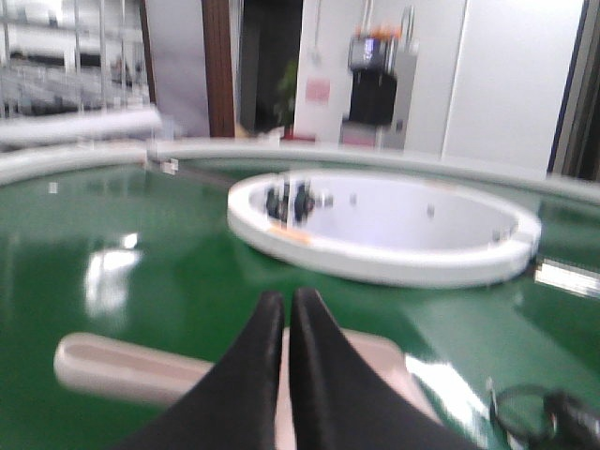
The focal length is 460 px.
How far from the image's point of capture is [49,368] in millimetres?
417

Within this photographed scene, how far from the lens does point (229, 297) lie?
57.4cm

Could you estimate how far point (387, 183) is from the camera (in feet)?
3.91

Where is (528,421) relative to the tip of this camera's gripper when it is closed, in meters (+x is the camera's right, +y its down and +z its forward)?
(0.209, 0.157, 0.282)

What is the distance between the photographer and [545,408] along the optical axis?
40.7 cm

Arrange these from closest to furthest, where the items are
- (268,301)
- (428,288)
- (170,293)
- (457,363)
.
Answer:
(268,301)
(457,363)
(170,293)
(428,288)

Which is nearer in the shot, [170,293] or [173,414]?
[173,414]

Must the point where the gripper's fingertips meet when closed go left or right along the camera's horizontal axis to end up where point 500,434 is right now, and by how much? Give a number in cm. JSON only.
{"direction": "right", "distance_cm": 17.6}

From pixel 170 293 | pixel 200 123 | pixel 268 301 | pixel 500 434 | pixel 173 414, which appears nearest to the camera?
pixel 173 414

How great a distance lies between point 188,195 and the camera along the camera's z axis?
1.02 m

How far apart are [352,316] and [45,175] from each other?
2.821 feet

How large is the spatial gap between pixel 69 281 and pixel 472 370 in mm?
472

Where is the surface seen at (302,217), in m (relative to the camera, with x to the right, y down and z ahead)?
(0.039, 0.033, 1.133)

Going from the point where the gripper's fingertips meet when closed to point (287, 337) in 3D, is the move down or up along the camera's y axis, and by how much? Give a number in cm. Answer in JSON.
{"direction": "down", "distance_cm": 6.4}

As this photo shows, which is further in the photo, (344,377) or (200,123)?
(200,123)

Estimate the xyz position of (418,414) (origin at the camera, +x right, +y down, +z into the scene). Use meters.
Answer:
(0.019, 0.030, 0.067)

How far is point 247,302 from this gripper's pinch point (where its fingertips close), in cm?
45.7

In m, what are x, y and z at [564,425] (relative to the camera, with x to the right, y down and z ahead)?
(0.229, 0.181, 0.382)

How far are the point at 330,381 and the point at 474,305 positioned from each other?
0.59 meters

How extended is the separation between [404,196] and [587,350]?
2.253 feet

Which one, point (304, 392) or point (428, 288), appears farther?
point (428, 288)

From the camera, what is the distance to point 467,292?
642 millimetres

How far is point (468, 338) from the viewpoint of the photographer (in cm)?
52.2

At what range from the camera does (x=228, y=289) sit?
0.60 meters

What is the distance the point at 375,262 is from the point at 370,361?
0.21 m

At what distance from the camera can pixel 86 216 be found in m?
0.82

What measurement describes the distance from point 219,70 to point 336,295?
1.55 meters
